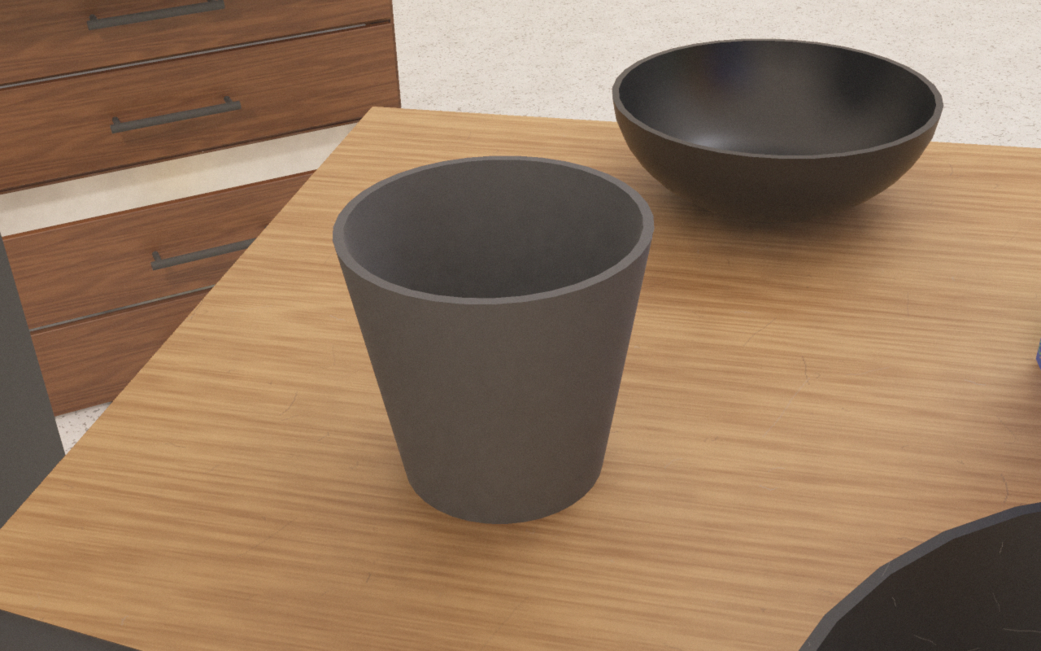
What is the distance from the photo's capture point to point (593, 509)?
35.5 cm

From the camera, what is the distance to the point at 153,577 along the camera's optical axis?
336 mm

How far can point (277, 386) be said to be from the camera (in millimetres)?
414

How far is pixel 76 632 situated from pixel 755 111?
424 millimetres

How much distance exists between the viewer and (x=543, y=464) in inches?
13.26

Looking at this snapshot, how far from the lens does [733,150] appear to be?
56.0 cm

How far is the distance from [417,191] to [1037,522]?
195 mm

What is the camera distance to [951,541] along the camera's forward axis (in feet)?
0.901

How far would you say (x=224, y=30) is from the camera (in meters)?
1.511

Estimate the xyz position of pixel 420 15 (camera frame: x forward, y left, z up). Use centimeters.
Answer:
(289.2, 24.4, 75.1)

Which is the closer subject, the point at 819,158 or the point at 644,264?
the point at 644,264

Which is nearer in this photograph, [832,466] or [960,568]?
[960,568]

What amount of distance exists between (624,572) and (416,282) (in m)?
0.110

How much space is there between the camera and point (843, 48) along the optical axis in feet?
1.811

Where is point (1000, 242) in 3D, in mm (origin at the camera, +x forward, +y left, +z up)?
(487, -196, 34)

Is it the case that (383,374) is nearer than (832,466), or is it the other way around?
(383,374)

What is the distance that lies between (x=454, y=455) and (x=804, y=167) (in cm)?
19.9
